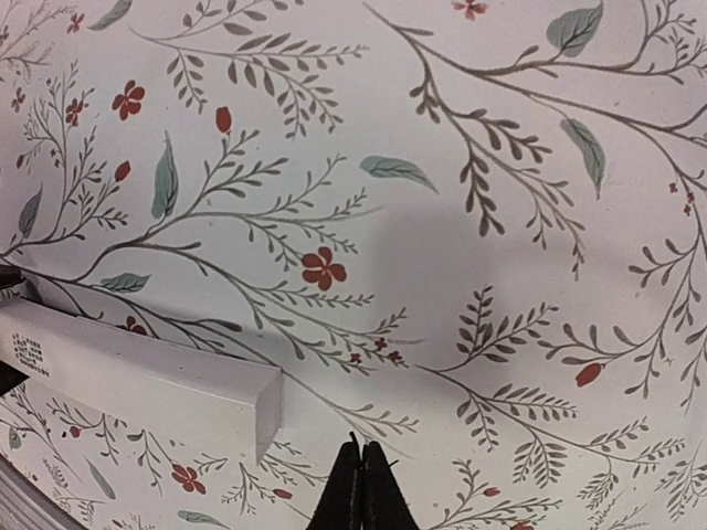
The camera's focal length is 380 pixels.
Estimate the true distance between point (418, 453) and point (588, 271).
The distance separating point (418, 453) and point (588, 271) is roughly 8.8 cm.
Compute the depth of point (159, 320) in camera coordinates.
Point (159, 320) has a depth from the camera of 13.3 cm.
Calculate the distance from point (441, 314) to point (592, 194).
In the real scene, point (441, 314) and point (592, 194) are separated by 6.5 cm, point to point.
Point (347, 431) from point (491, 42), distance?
Between point (347, 431) and point (491, 42), the distance is 14.4 cm.
